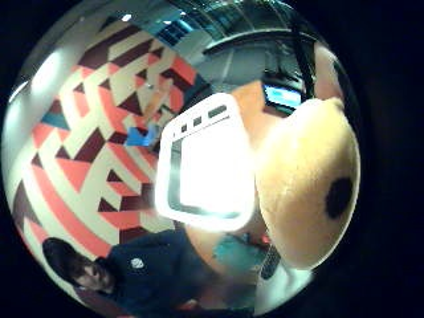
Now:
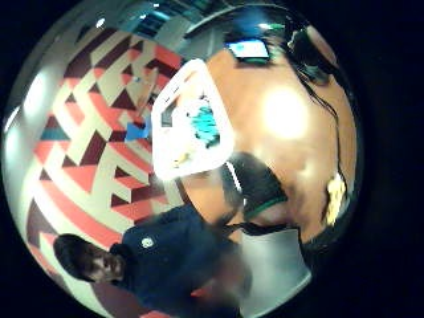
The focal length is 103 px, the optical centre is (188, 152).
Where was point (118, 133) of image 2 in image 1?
[119, 134]
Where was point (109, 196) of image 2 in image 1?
[98, 199]
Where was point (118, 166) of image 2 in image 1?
[113, 169]
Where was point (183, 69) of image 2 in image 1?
[209, 99]
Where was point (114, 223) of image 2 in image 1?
[99, 228]
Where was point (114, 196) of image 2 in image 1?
[103, 200]
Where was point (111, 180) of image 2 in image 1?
[103, 183]
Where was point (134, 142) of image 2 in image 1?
[133, 148]
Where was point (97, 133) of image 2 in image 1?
[98, 129]
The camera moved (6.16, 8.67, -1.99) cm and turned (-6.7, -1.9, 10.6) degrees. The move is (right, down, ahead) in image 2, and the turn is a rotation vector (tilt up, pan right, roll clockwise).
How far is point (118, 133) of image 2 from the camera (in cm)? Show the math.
Match in image 1: (119, 134)
Lens distortion: too large to triangulate
Estimated depth ≈ 193.5 cm
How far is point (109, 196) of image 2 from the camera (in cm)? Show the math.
Match in image 1: (98, 199)
Lens distortion: too large to triangulate
Estimated depth ≈ 104.5 cm
